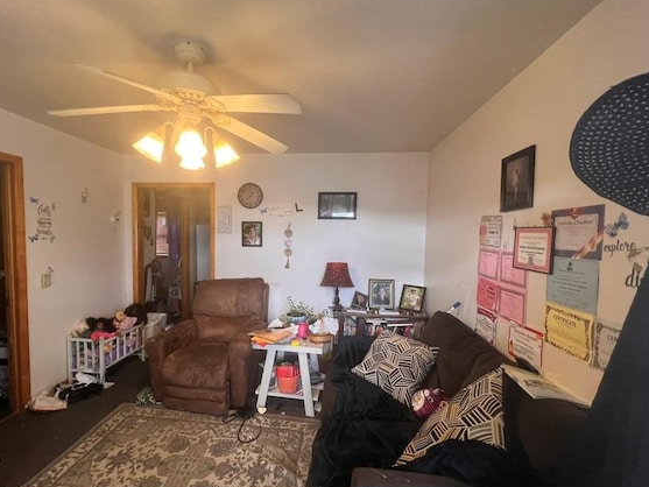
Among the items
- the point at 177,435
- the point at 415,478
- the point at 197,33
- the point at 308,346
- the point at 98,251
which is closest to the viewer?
the point at 415,478

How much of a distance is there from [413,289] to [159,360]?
2.42 meters

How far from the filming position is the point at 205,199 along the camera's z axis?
16.5ft

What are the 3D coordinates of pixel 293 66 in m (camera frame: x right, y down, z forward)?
(-0.17, -0.90, 1.66)

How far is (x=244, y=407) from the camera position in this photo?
2461 mm

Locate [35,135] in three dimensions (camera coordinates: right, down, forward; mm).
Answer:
(-2332, -866, 2461)

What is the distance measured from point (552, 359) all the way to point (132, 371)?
11.4 ft

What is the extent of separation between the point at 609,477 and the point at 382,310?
2.68m

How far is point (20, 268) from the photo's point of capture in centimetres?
230

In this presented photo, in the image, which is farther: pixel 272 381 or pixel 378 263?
pixel 378 263

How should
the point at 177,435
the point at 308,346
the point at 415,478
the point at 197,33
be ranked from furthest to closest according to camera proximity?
the point at 308,346 → the point at 177,435 → the point at 197,33 → the point at 415,478

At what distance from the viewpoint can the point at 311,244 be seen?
3.49 metres

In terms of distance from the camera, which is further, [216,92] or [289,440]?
[289,440]

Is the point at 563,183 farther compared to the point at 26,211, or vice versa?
the point at 26,211

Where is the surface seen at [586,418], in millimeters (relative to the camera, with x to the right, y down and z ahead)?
(537, 362, 683)

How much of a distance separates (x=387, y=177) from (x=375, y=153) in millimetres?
285

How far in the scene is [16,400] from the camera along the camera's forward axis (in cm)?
228

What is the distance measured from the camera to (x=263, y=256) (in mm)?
3519

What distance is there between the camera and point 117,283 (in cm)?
347

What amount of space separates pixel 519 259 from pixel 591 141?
1228mm

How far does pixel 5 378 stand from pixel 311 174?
10.8 feet

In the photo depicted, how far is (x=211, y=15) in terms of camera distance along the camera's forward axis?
4.16 feet

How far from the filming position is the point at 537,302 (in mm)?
1543
